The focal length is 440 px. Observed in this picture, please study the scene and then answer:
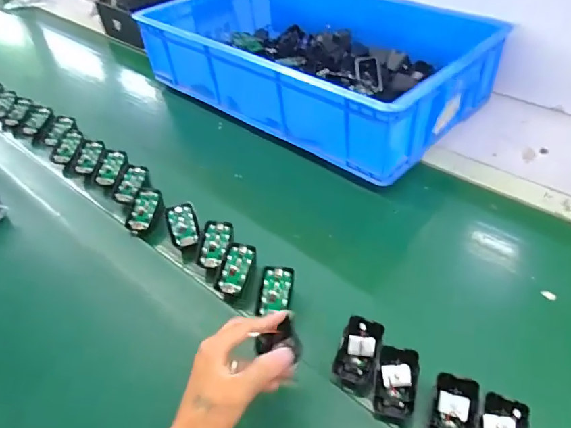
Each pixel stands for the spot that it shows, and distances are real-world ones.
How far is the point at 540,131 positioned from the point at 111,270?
2.538 feet

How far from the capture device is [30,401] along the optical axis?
1.763ft

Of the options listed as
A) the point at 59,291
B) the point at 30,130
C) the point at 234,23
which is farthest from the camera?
the point at 234,23

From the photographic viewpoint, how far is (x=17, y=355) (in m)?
0.57

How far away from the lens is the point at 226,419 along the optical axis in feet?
1.22

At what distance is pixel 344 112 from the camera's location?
2.169 feet

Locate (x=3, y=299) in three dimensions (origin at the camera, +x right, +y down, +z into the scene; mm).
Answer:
(-370, 113, 613)

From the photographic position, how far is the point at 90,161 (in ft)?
2.67

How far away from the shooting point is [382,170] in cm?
69.7

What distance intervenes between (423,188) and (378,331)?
0.32 metres

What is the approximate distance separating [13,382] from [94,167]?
1.239 ft

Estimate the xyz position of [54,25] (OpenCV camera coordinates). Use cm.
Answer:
(-78.7, -64.5, 159.8)

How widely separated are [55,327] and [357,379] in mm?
394

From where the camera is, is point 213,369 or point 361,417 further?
point 361,417

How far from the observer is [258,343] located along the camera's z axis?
0.45 meters

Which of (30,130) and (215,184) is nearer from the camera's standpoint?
(215,184)

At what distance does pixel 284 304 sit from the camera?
54.1 cm

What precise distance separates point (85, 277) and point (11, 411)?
188 millimetres

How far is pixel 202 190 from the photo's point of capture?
29.73 inches

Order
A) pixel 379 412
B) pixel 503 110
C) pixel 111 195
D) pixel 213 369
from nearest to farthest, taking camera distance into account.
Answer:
pixel 213 369 → pixel 379 412 → pixel 111 195 → pixel 503 110

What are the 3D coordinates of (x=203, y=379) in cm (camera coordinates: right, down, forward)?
(-7.1, 14.5, 39.2)

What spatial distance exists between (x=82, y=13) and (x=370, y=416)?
1.61 meters

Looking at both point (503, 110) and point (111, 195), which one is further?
point (503, 110)
